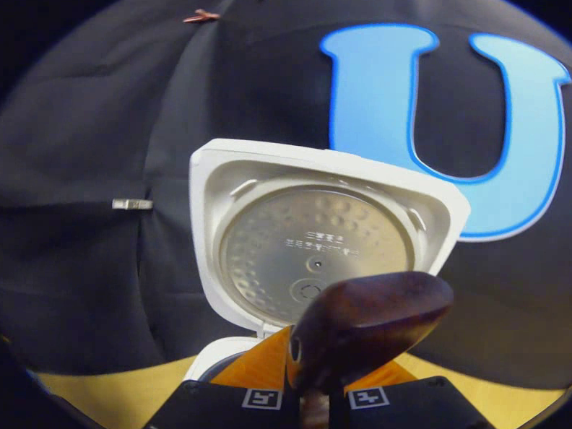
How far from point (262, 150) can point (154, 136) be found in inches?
16.40

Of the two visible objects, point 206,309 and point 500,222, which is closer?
point 500,222

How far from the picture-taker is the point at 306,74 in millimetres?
241

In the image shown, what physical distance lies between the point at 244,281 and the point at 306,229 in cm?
9.1

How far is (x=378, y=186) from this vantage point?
0.520 feet

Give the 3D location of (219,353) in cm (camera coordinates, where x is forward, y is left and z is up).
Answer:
(20.9, 7.9, -17.3)

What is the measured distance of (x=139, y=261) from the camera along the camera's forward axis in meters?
0.55

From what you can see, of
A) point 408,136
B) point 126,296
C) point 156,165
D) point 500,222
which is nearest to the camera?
point 500,222

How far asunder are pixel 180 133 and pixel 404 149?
0.41 meters

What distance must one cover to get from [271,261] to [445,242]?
154 mm

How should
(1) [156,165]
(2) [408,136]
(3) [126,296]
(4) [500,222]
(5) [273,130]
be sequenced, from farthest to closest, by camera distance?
(3) [126,296]
(1) [156,165]
(5) [273,130]
(2) [408,136]
(4) [500,222]

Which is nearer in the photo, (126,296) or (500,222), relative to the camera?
(500,222)

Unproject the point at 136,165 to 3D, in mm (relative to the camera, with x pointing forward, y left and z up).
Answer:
(455, 350, 135)

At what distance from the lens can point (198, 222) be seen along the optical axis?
185 mm

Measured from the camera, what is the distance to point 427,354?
0.30 m

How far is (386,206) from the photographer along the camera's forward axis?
0.16m

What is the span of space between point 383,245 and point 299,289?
0.09 metres

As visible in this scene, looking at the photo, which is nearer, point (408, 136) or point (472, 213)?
point (472, 213)

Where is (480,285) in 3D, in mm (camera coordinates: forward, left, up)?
(198, -237, -96)

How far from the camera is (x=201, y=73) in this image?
364 mm

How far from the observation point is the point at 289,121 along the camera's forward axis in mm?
283

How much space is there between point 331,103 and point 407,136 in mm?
96

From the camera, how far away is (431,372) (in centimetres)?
28.4
